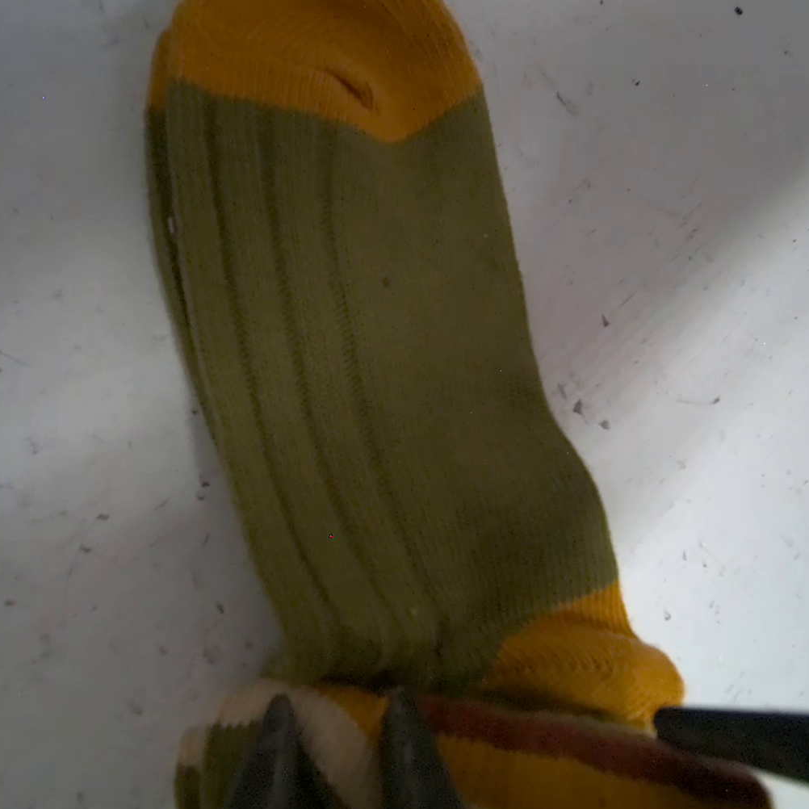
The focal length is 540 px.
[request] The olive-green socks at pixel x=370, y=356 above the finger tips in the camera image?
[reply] yes
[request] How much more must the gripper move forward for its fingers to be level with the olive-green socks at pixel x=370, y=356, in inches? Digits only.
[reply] 1.9
